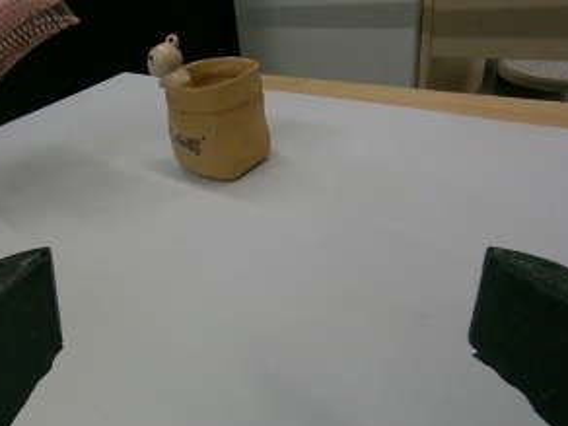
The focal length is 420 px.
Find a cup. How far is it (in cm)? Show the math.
Position in the image: (218, 117)
Endpoints: (167, 118), (262, 89)
Apparent span = sqrt((262 - 167)**2 + (118 - 89)**2) = 99 px
True span ~ 7.7 cm
Distance = focal length * true span / apparent span = 420 * 7.7 / 99 = 32.7 cm
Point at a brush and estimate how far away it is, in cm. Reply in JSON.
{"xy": [2, 45], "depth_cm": 33.3}
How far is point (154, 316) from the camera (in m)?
0.234
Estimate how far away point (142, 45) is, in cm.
156.4
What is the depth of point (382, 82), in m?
1.454
